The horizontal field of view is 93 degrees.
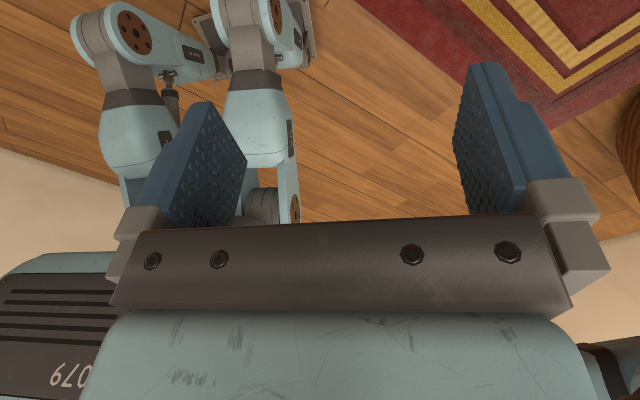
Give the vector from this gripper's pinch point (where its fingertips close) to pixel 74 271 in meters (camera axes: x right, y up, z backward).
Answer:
(-0.363, -0.136, -0.314)

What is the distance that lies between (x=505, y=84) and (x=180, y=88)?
152.8 centimetres

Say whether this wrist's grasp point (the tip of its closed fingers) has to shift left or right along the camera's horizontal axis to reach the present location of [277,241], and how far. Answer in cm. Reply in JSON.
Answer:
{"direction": "left", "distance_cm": 1.7}

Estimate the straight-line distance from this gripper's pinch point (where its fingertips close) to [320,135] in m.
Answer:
1.46

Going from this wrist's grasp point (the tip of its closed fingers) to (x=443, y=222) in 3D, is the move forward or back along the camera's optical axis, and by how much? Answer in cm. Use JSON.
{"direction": "back", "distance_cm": 6.2}

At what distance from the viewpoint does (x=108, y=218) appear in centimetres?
198.3

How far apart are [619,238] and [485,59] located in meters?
2.03

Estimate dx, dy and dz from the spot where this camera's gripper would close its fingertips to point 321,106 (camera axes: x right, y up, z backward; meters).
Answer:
(0.000, 0.399, -1.276)

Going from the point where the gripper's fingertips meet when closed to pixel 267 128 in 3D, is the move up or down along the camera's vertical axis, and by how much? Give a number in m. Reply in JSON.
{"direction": "up", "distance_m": 0.113}

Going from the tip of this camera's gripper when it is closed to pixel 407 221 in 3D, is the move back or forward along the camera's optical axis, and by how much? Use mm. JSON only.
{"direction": "back", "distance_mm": 61}

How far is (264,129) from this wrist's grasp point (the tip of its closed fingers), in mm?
519

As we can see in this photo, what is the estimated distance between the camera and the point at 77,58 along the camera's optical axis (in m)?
1.28

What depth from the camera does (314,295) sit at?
62 mm

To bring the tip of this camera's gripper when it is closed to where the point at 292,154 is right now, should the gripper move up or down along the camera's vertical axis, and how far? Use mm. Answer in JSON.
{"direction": "up", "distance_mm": 74}

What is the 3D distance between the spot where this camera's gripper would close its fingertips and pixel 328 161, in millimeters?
1610

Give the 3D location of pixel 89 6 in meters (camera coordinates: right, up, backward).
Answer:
(-0.834, 0.700, -1.100)

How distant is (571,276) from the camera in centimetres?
6.3

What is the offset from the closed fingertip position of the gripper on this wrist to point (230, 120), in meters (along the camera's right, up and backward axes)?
(-0.192, 0.132, -0.500)

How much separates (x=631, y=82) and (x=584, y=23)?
394 millimetres

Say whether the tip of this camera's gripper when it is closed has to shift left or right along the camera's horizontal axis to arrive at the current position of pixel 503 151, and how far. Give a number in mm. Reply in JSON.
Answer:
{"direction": "right", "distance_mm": 41}
